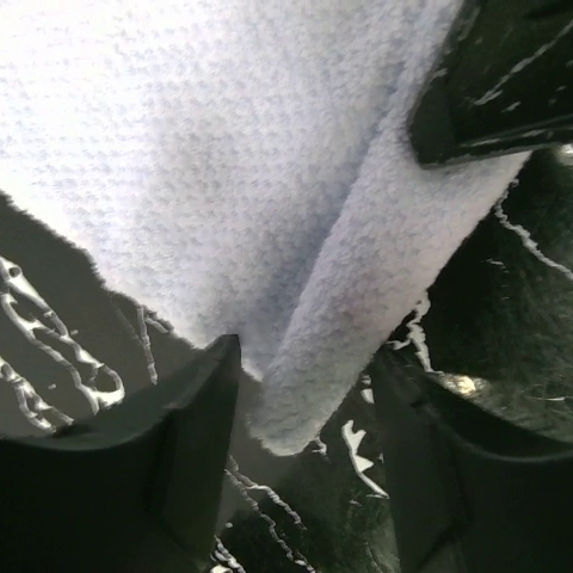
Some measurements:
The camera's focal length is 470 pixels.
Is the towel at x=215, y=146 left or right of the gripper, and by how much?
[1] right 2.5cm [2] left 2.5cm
[2]
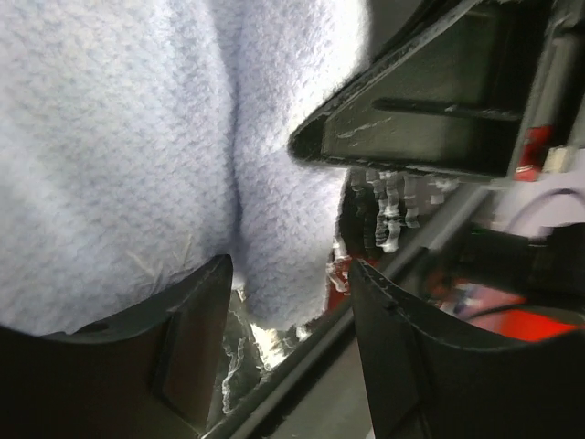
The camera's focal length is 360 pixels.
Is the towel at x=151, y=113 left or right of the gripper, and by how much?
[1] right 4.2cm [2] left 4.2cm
[2]
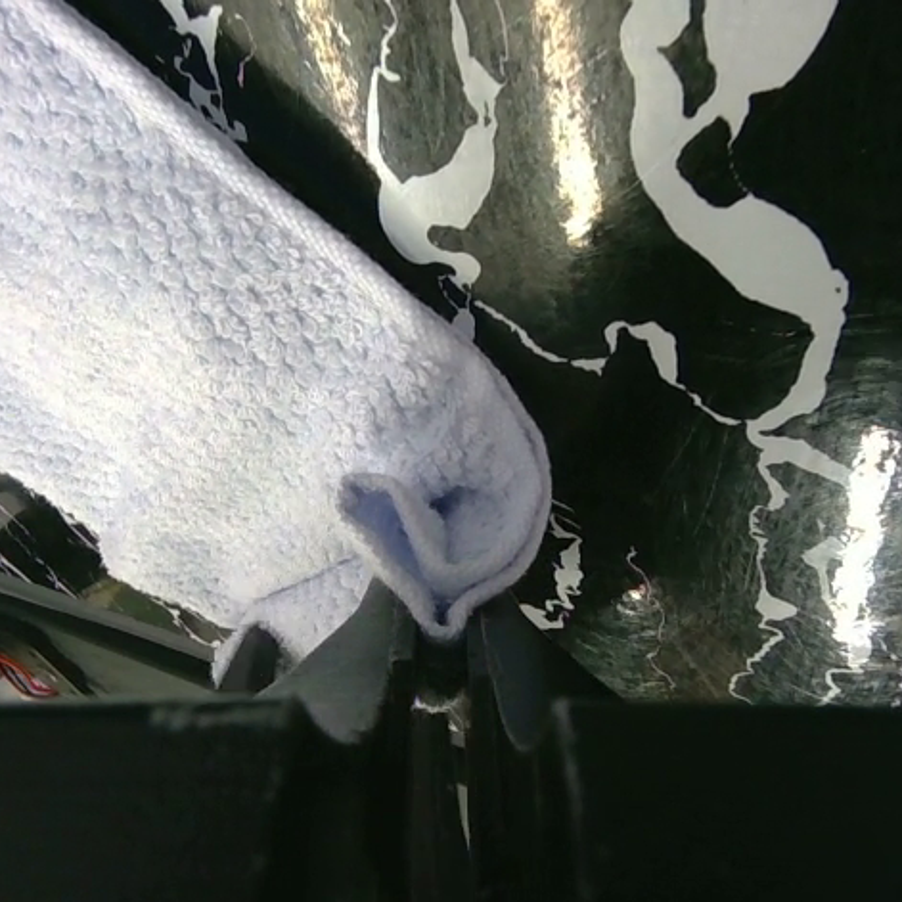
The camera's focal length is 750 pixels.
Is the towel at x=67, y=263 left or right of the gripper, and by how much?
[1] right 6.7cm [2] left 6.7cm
[2]
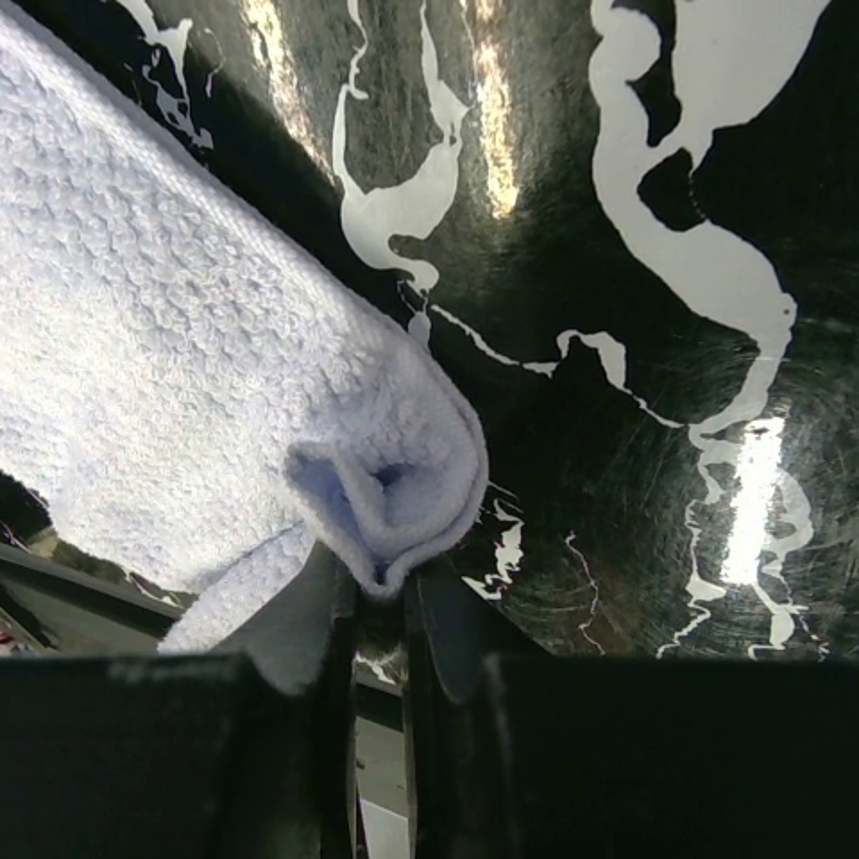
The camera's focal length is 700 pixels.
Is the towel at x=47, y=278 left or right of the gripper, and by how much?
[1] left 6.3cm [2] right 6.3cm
[1]
